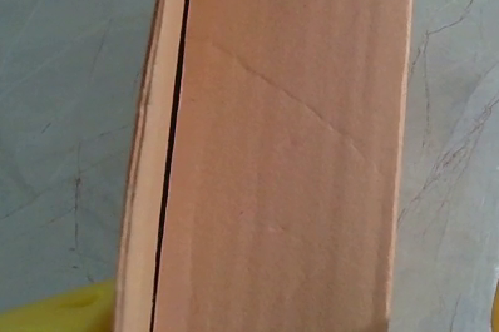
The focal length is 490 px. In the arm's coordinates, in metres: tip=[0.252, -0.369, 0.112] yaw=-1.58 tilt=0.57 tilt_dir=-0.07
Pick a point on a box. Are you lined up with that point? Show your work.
Box: pixel (260, 217)
Spot straight below the gripper: (323, 304)
Error right in the picture ≈ -0.010 m
Error up in the picture ≈ 0.018 m
Picture right, in the arm's axes = (cos(yaw), sin(yaw)) = (cos(-1.58), sin(-1.58)) = (-0.009, -1.000)
Picture up, in the arm's axes = (-sin(yaw), cos(yaw)) = (1.000, -0.009)
Move = error right * picture right + error up * picture up = -0.010 * (-0.009, -1.000) + 0.018 * (1.000, -0.009) = (0.018, 0.010) m
New position = tip + move = (0.252, -0.369) + (0.018, 0.010) = (0.270, -0.359) m
Length of the move = sqrt(0.018^2 + 0.010^2) = 0.021 m
Lined up (within 0.02 m)? 0.021 >= 0.02, so no
